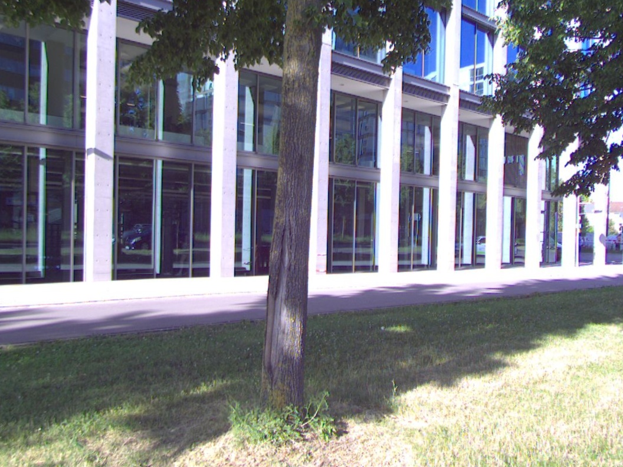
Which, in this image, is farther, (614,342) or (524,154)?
(524,154)

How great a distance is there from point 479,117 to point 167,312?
21383mm

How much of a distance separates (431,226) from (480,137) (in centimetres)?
623

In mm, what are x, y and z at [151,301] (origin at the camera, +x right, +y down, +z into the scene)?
(-3082, 1255, 11160)

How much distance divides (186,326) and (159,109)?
10.2 meters

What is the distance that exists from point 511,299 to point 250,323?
671cm

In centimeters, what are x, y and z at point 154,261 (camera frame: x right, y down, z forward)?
(-468, 81, 1721)

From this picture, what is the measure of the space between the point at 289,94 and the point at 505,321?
7.01 metres

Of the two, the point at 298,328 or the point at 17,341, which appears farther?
the point at 298,328

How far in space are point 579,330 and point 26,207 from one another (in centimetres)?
1296

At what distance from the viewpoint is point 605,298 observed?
546 inches

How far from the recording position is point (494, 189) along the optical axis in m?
26.9

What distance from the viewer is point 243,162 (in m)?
19.2

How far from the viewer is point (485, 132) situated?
32.1 metres

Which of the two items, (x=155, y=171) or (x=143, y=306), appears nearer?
(x=143, y=306)

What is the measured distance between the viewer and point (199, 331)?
8.61 meters

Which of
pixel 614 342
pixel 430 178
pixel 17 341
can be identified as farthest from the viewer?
pixel 430 178

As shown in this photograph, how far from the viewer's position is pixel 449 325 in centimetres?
919

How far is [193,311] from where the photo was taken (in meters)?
10.2

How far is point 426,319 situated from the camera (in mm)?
9702

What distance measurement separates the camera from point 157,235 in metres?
17.5

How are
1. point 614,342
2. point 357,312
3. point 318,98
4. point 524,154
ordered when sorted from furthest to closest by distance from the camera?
point 524,154 → point 357,312 → point 614,342 → point 318,98

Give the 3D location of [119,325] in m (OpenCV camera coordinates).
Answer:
(-2.87, 1.33, 8.62)
